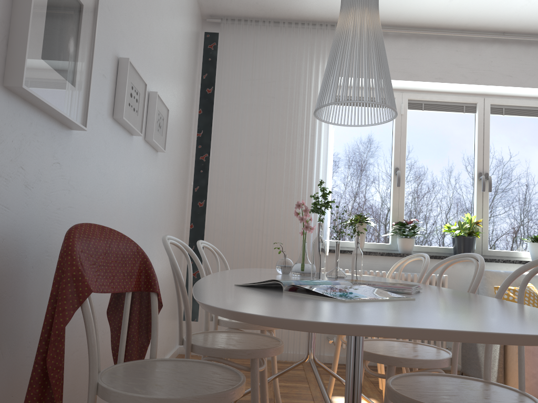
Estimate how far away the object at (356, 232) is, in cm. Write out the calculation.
Edges: (354, 214), (360, 279)
True span ≈ 28.2 cm
Apparent span = √((360 − 354)² + (279 − 214)²) = 65 px
Focal length ≈ 470 px
Distance from the camera = focal length × true span ÷ apparent span = 470 × 28.2 ÷ 65 = 203.9 cm
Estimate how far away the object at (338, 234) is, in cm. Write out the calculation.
Edges: (338, 205), (336, 279)
True span ≈ 29.8 cm
Apparent span = √((338 − 336)² + (279 − 205)²) = 74 px
Distance from the camera = focal length × true span ÷ apparent span = 470 × 29.8 ÷ 74 = 189.3 cm
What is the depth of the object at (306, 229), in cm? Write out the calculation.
Edges: (304, 201), (301, 276)
True span ≈ 34.2 cm
Apparent span = √((304 − 301)² + (276 − 201)²) = 75 px
Distance from the camera = focal length × true span ÷ apparent span = 470 × 34.2 ÷ 75 = 214.3 cm
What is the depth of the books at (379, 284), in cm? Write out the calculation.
Edges: (332, 283), (421, 288)
True span ≈ 28.8 cm
Apparent span = √((421 − 332)² + (288 − 283)²) = 89 px
Distance from the camera = focal length × true span ÷ apparent span = 470 × 28.8 ÷ 89 = 152.1 cm
